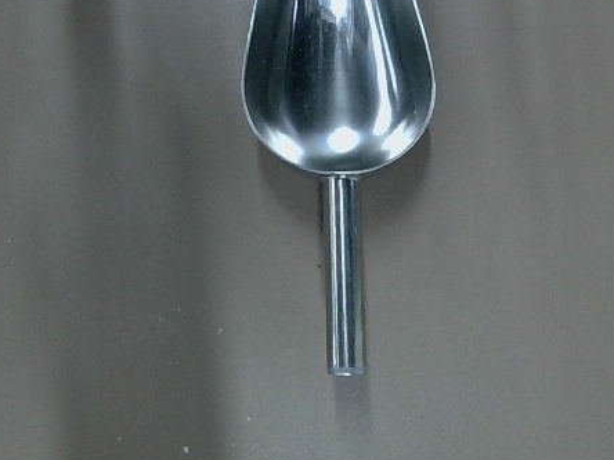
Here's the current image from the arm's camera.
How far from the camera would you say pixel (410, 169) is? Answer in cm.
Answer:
It's about 35.4cm away.
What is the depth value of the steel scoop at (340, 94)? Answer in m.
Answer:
About 0.327m from the camera.
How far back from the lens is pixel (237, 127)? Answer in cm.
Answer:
Somewhere near 35.5cm.
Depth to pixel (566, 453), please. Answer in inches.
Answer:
It's 13.9in away.
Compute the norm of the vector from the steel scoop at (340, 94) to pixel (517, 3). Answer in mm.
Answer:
Straight line: 120mm.
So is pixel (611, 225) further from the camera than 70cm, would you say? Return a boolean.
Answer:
False
